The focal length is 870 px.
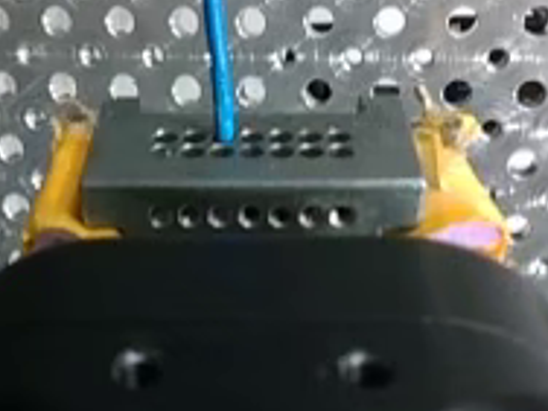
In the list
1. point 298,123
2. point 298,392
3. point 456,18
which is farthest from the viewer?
point 456,18

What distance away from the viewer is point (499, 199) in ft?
0.878

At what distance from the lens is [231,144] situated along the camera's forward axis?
127 mm

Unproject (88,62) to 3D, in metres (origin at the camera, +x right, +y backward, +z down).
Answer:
(-0.058, -0.273, -0.045)

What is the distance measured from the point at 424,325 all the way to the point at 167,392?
0.083ft

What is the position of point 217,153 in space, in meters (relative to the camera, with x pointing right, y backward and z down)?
(-0.008, -0.127, -0.008)

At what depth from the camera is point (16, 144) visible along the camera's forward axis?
11.17 inches

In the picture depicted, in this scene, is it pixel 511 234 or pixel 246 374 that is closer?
pixel 246 374

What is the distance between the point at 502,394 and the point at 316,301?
0.020 metres

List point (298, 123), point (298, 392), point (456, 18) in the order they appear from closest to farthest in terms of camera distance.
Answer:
point (298, 392), point (298, 123), point (456, 18)

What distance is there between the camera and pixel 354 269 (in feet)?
0.298

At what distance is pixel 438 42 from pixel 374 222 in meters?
0.145

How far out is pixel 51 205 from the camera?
0.413ft

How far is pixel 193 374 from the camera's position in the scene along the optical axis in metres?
0.077

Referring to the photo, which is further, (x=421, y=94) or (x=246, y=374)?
(x=421, y=94)

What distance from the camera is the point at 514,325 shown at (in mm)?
86

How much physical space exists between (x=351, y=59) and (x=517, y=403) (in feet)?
0.638

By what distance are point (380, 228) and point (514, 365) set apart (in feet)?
0.148

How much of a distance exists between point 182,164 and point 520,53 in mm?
160

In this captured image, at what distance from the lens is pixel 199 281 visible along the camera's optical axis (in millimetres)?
89

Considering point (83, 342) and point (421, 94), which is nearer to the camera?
point (83, 342)

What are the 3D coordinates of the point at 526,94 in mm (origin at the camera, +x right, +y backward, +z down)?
(72, -258, -31)

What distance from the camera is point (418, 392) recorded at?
7.6cm
